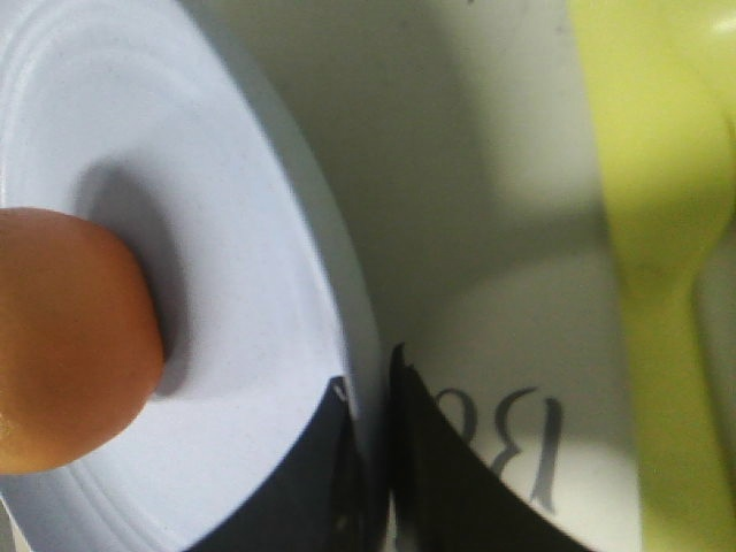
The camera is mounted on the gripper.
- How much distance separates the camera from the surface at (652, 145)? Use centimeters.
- Its depth is about 10.1 centimeters.
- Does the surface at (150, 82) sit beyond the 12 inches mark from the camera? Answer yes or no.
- No
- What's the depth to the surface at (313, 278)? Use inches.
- Estimated at 5.0 inches.
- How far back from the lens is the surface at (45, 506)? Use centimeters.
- Roughly 21.4 centimeters from the viewpoint.
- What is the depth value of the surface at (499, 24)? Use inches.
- 4.8 inches, roughly.
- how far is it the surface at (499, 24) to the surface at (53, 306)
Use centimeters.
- Just about 12.0 centimeters.
